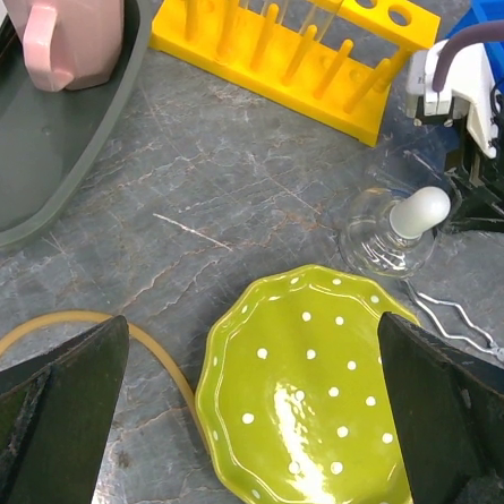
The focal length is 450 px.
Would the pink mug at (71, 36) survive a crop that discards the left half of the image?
No
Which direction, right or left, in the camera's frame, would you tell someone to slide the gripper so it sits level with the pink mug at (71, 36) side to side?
Left
